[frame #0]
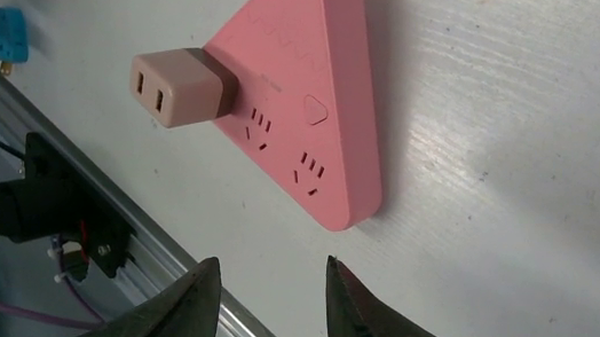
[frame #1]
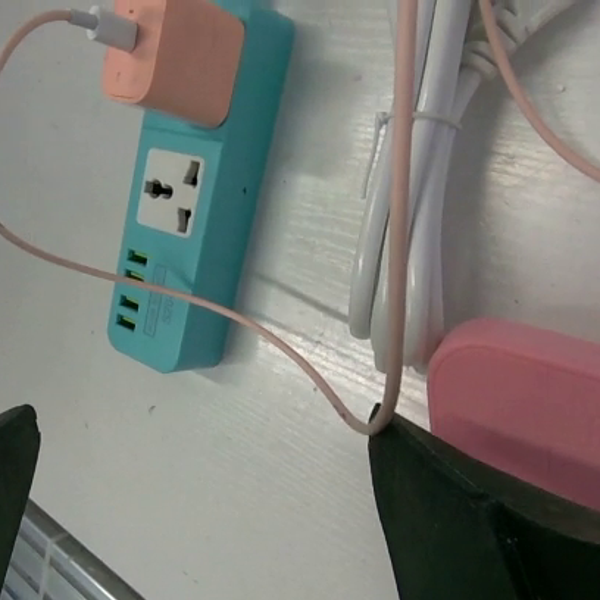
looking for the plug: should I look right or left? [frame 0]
left
